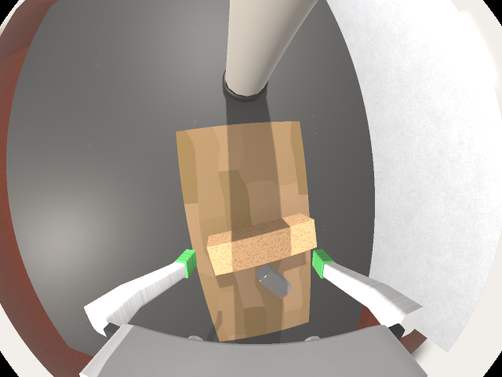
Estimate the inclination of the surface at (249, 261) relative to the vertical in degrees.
90
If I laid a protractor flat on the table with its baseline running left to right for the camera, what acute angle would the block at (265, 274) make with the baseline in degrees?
47
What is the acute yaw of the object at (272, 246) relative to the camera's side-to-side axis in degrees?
12
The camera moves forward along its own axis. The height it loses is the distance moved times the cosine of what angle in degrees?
10
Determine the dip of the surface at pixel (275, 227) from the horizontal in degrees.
89
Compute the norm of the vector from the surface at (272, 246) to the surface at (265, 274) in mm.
77
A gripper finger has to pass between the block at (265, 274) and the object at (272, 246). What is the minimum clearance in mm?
32
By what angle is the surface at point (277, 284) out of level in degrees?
0
